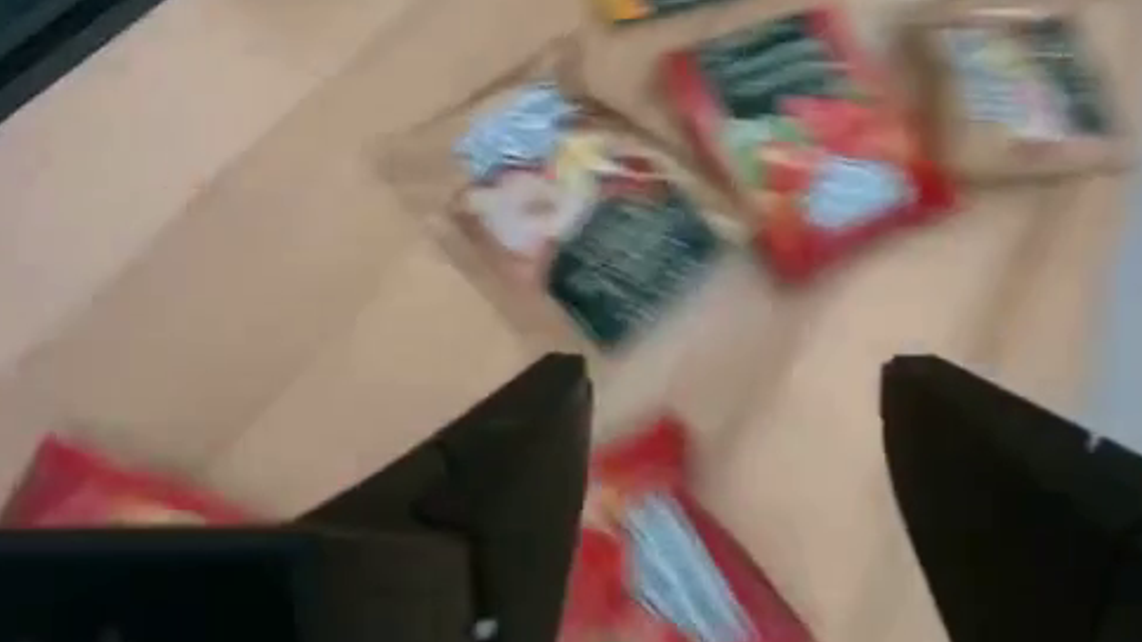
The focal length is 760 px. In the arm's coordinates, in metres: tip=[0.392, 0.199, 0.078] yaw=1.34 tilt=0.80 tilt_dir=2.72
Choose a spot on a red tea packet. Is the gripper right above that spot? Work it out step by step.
Red tea packet: at (671, 567)
Spot straight below the gripper: (652, 442)
Offset right in the image: about 0.005 m
Offset up in the image: about -0.026 m
Image right, in the arm's axes = (cos(yaw), sin(yaw)) = (cos(1.34), sin(1.34)) = (0.229, 0.973)
Image up, in the arm's axes = (-sin(yaw), cos(yaw)) = (-0.973, 0.229)
Move = offset right * image right + offset up * image up = 0.005 * (0.229, 0.973) + (-0.026) * (-0.973, 0.229) = (0.026, -0.001) m
Goal = tip + move = (0.392, 0.199) + (0.026, -0.001) = (0.418, 0.198) m
Distance to move = sqrt(0.026^2 + (-0.001)^2) = 0.026 m
Lined up (within 0.02 m)? 0.026 >= 0.02, so no
